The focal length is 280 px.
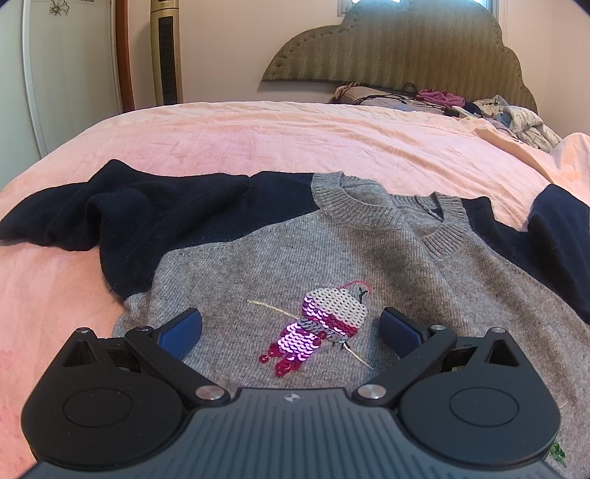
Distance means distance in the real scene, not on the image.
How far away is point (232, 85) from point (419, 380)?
4.856ft

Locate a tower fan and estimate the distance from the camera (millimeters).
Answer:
(166, 51), 895 millimeters

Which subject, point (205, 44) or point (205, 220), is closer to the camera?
point (205, 220)

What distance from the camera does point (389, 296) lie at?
159mm

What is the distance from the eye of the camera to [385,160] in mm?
350

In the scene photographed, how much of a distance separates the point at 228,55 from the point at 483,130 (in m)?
1.188

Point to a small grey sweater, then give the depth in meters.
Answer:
[398, 279], 0.162 meters

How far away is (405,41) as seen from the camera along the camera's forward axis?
3.593 ft

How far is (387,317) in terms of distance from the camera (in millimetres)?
127

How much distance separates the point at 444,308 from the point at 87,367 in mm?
156

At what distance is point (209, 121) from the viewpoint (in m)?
0.458

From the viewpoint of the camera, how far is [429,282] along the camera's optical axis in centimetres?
14.3

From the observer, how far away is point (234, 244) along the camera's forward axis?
19.0 centimetres

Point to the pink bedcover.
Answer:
(280, 136)

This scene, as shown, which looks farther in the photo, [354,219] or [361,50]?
[361,50]

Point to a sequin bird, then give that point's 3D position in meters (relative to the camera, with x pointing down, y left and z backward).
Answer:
(325,324), at (0.042, -0.019, -0.142)

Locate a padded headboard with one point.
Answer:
(405, 47)

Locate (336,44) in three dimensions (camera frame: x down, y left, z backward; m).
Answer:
(-1.016, -0.233, -1.115)

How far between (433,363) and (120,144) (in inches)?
19.42

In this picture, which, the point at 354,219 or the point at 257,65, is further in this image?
the point at 257,65

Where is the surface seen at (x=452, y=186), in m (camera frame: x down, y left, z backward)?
(-0.076, -0.207, -0.304)

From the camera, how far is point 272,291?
0.160 meters
